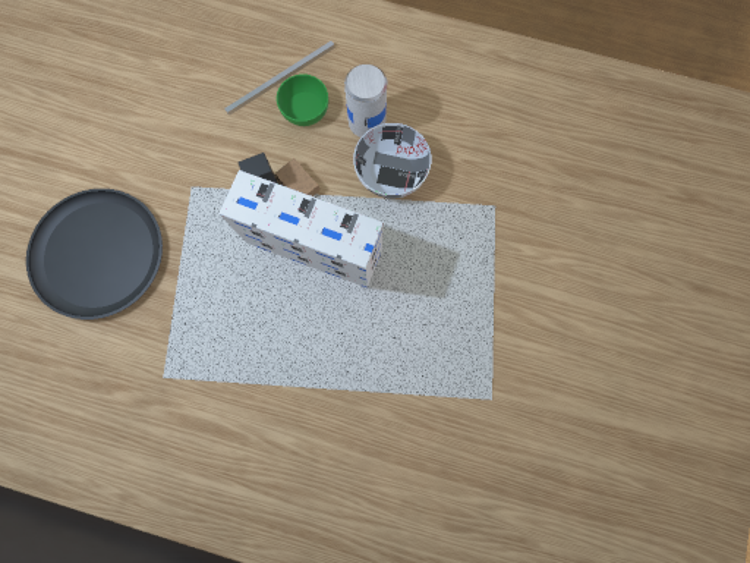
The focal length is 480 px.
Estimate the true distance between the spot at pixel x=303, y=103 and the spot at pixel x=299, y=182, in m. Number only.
0.163
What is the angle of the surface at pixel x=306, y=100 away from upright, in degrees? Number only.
89
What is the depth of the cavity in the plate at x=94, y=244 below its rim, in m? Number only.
0.013
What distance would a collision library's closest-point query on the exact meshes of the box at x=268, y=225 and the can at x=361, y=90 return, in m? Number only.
0.178
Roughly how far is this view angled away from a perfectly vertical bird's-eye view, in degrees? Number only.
11
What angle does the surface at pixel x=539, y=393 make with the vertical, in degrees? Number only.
90
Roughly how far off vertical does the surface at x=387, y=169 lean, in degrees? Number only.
90
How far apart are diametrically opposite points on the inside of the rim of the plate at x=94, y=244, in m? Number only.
0.214
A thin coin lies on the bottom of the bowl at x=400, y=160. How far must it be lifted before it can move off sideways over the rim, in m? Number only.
0.046
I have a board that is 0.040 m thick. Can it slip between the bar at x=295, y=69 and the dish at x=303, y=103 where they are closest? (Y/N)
N.
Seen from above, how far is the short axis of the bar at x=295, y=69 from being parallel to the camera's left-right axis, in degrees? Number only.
53
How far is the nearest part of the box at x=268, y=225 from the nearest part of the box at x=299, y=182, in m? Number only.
0.024
